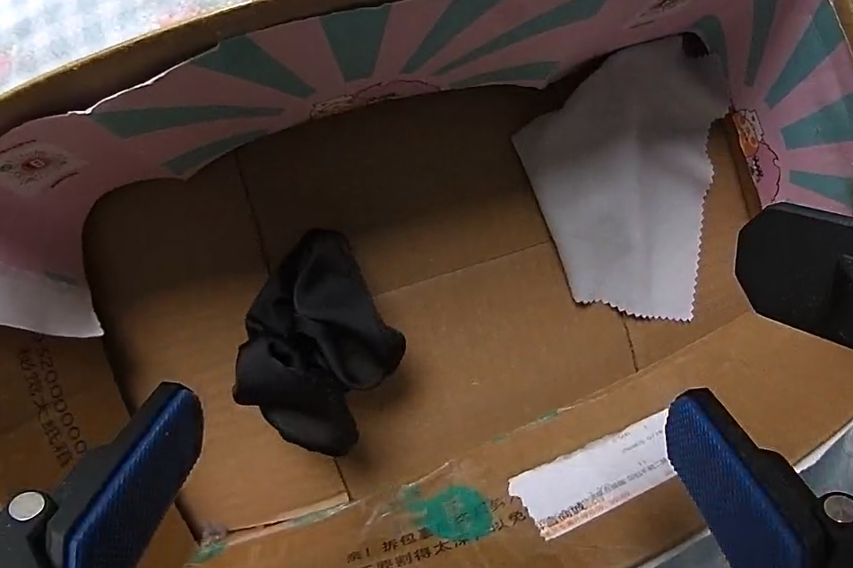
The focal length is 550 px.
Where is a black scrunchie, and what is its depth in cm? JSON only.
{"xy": [319, 341], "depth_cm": 17.0}
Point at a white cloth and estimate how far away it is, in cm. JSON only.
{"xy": [617, 167], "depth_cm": 19.9}
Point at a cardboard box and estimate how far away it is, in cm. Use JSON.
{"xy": [324, 563], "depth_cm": 15.0}
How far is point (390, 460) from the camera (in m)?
0.192
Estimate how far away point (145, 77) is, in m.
0.120
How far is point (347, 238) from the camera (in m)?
0.187
